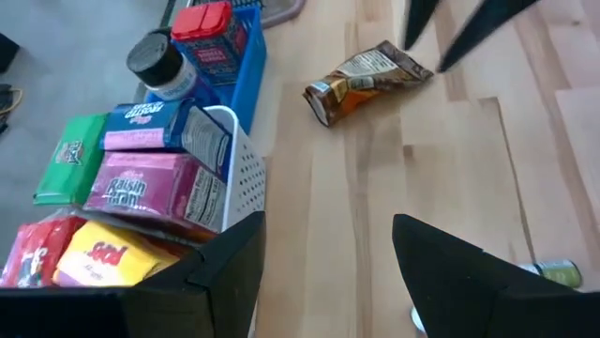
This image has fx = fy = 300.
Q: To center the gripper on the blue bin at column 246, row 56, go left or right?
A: left
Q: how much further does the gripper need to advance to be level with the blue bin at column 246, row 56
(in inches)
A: 9.4 inches
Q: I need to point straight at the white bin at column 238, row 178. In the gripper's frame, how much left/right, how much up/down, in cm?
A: 6.0 centimetres to the left / 3.0 centimetres down
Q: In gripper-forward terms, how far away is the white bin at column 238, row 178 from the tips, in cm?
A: 12.4 centimetres
